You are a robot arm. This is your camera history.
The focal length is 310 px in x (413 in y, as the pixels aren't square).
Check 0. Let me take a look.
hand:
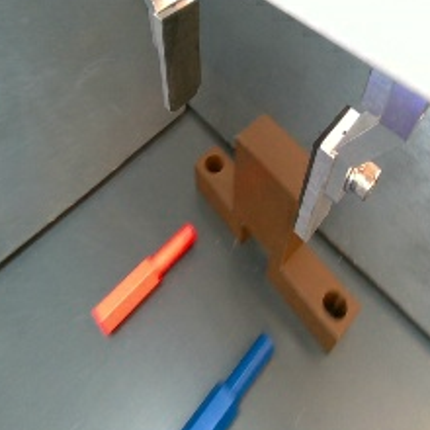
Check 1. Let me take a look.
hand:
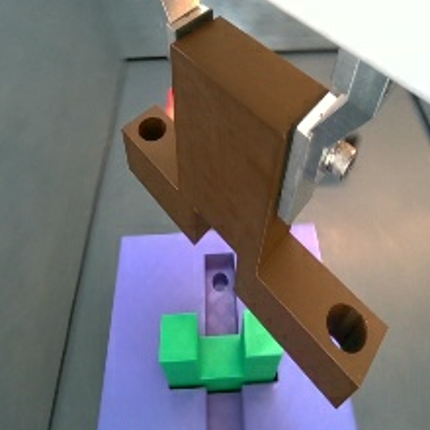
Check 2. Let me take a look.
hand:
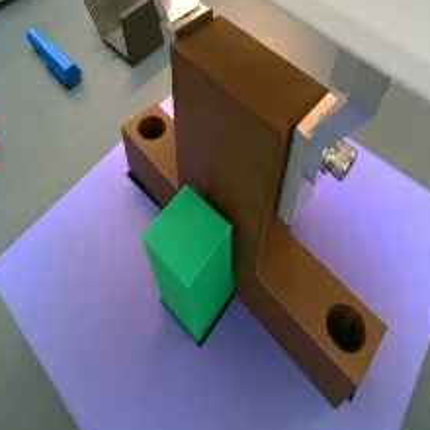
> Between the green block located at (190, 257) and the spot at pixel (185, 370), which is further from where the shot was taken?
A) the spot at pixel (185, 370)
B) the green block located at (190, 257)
A
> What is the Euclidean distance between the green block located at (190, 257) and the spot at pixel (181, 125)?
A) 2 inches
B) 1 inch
A
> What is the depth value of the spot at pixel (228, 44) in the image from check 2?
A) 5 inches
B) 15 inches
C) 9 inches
A
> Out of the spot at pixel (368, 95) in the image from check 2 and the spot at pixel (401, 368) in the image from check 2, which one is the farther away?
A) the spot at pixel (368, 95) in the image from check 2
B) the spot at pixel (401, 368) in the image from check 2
B
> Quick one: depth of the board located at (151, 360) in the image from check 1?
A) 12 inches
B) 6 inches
A
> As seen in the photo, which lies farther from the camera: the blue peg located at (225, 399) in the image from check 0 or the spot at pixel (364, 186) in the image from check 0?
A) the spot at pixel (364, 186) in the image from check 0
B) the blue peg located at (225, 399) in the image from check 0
B
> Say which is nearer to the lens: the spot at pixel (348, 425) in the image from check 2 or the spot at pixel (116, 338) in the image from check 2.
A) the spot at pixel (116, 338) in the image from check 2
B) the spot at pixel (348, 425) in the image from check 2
B
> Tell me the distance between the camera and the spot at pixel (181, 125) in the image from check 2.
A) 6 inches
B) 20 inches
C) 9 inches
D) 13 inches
A
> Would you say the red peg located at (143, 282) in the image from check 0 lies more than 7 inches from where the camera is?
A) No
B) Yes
B
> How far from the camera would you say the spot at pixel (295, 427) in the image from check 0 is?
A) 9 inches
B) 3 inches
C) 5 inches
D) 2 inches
A
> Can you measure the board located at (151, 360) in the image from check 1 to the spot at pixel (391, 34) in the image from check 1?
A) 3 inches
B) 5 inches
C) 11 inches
C
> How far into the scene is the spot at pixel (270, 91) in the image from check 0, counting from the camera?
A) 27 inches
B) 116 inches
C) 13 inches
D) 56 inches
C
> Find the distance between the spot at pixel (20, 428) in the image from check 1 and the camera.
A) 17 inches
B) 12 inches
B
